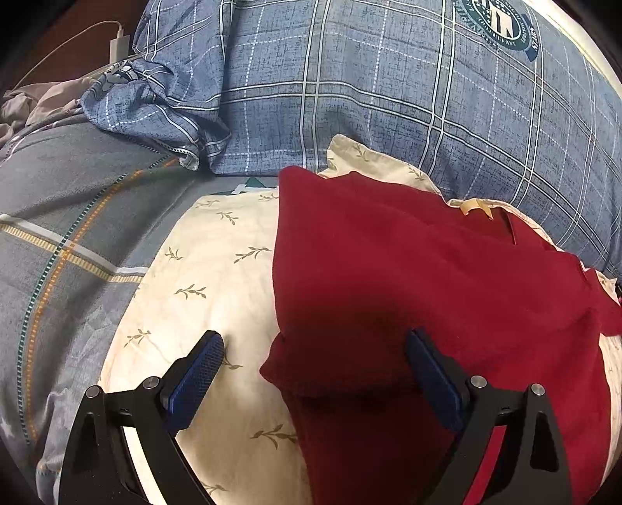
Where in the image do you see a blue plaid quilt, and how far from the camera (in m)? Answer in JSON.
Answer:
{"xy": [388, 89], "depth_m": 0.213}

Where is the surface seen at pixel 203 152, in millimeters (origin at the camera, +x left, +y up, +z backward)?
(141, 146, -264)

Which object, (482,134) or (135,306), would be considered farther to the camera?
(482,134)

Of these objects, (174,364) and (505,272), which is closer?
(174,364)

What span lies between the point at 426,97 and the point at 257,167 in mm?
230

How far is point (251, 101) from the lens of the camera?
0.793 feet

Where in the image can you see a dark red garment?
[408,280]

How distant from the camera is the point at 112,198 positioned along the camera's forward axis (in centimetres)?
16.9

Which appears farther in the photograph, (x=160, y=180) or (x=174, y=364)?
(x=160, y=180)

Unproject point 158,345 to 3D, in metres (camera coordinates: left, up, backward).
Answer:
(0.098, -0.051, -0.125)

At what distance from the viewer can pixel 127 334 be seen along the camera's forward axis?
131 millimetres

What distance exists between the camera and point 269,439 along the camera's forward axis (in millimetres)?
96

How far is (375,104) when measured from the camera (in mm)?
223

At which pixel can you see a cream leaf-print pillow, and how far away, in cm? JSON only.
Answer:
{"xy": [202, 280], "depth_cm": 16.0}

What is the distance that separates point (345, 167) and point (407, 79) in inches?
5.51

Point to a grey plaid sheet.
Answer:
[58, 232]

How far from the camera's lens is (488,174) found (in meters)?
0.237

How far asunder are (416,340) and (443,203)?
0.208 meters

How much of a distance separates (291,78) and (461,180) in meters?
0.244

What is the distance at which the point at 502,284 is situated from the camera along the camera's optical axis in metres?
0.142

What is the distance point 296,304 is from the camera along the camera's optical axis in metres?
0.128
